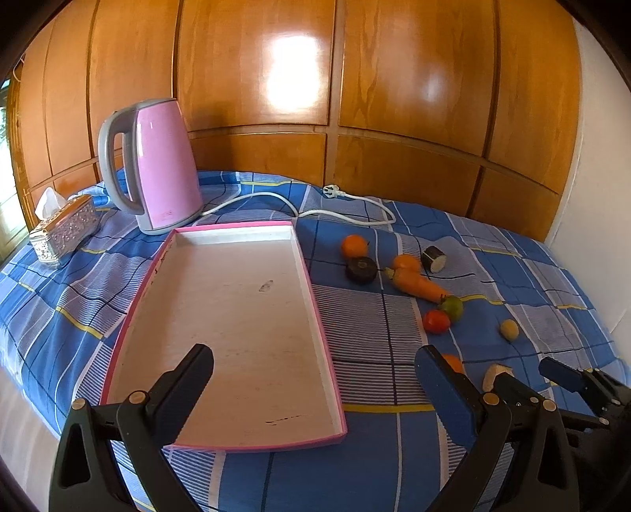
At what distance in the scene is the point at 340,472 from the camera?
129 millimetres

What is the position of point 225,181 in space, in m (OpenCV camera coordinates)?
(-0.204, -0.218, 0.511)

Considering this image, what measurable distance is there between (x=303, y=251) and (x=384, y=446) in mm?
270

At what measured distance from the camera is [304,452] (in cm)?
14.0

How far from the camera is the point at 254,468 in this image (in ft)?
0.417

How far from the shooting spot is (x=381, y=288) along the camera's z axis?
29.9 cm

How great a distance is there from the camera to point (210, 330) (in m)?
0.220

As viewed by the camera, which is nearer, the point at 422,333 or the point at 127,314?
the point at 127,314

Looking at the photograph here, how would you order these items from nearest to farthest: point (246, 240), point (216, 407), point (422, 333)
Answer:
point (216, 407) < point (422, 333) < point (246, 240)

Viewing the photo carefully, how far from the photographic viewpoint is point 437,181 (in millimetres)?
497

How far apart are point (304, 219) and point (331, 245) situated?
2.51 inches

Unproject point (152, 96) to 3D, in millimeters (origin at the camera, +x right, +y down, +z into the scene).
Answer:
(-411, -455, 386)

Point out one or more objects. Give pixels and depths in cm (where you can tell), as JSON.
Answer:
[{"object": "ornate silver tissue box", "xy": [65, 232]}, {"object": "pink electric kettle", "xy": [157, 165], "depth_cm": 30.4}]

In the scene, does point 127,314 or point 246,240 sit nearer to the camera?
point 127,314

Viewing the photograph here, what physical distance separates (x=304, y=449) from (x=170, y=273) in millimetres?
258

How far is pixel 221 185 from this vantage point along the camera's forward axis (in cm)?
51.8

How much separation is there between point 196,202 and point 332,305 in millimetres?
322

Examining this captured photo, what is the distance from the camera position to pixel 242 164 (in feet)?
1.672
